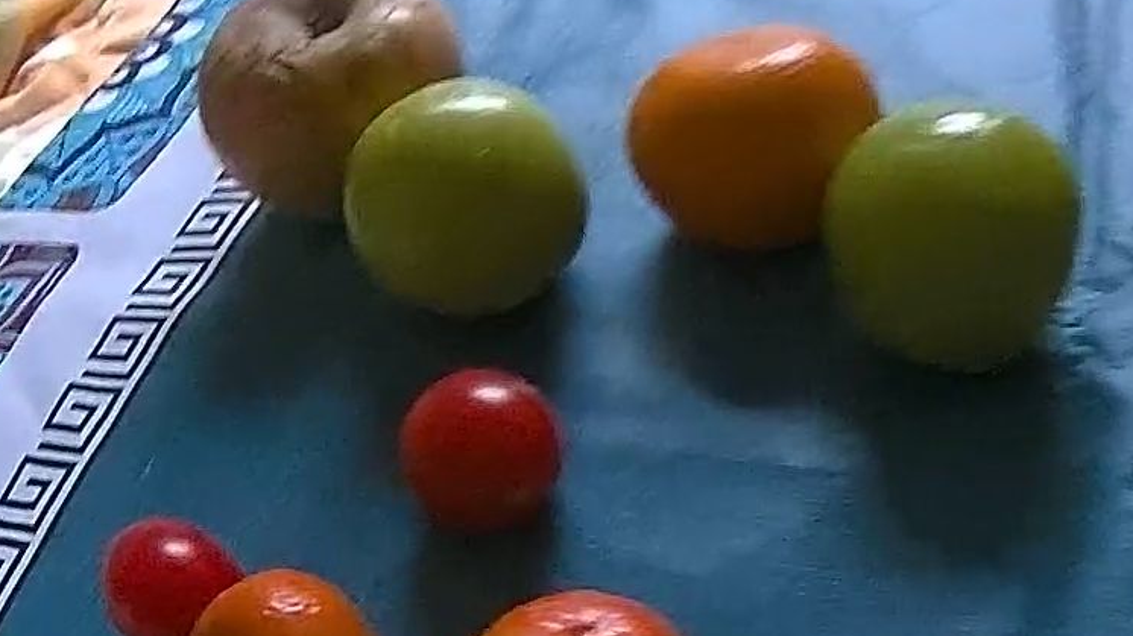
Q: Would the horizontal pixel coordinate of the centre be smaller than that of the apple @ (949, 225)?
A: Yes.
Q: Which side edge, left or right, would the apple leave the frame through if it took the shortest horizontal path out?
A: Right.
